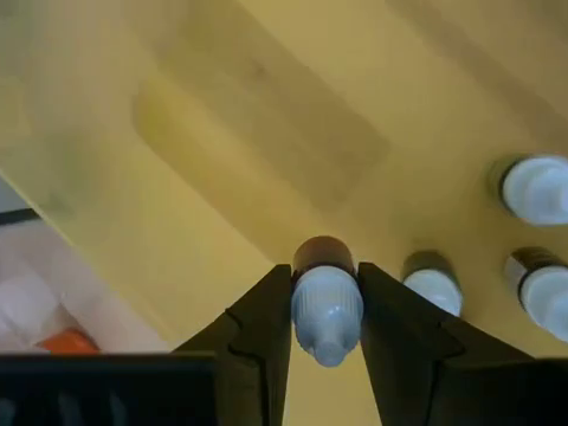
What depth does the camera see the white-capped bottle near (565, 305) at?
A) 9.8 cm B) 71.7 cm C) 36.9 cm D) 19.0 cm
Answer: A
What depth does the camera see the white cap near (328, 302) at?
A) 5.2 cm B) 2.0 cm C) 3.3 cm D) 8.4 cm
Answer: D
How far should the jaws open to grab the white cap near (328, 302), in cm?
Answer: 1.5 cm
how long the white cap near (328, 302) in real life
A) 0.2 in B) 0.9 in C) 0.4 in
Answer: B
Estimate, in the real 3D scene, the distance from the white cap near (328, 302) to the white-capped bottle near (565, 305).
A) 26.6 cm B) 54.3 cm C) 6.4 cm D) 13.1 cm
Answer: C
